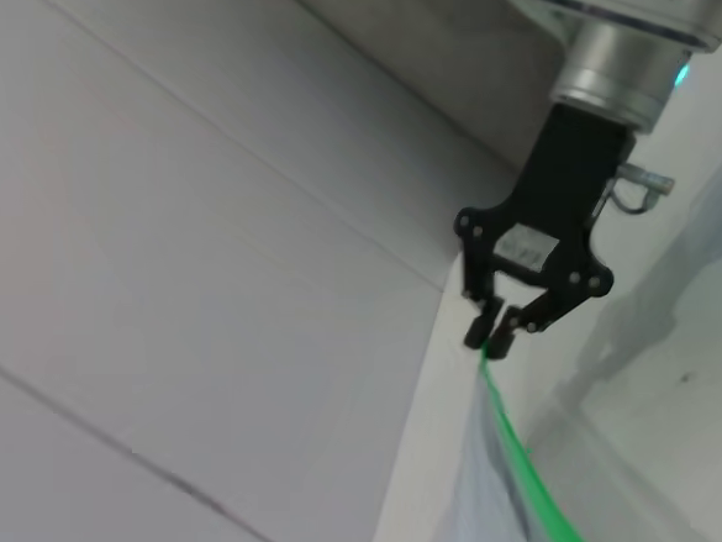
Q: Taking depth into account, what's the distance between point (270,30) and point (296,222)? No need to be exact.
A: ~12 inches
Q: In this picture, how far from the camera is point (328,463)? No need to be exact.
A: ~24 inches
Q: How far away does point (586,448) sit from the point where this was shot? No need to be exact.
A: ~16 inches
